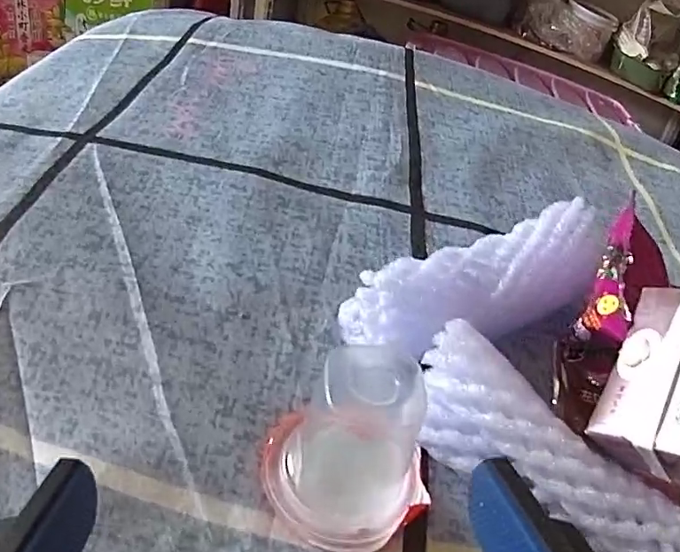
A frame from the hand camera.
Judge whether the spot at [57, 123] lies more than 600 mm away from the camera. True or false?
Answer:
False
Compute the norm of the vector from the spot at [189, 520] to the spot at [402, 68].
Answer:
The distance of the spot at [189, 520] from the spot at [402, 68] is about 335 mm.
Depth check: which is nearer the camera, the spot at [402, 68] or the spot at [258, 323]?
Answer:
Depth-wise, of the spot at [402, 68] and the spot at [258, 323], the nearer is the spot at [258, 323].
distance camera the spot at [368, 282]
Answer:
In this image, the depth of the spot at [368, 282] is roughly 167 mm.
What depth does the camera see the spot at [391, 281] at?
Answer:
The distance between the lens and the spot at [391, 281] is 165 mm.
